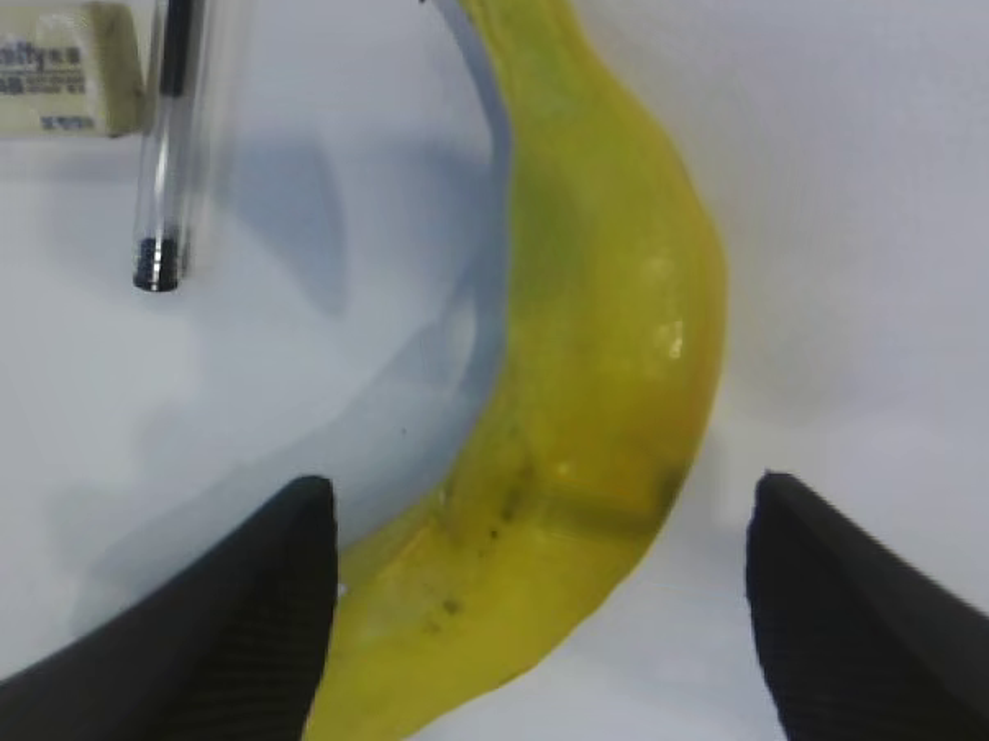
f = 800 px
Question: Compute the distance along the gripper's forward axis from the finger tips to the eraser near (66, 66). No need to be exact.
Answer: Close to 4 centimeters.

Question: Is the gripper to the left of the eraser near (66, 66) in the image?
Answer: no

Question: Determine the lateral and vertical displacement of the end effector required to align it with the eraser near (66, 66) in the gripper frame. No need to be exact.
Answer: The gripper should go 8 centimeters left and 6 centimeters up.

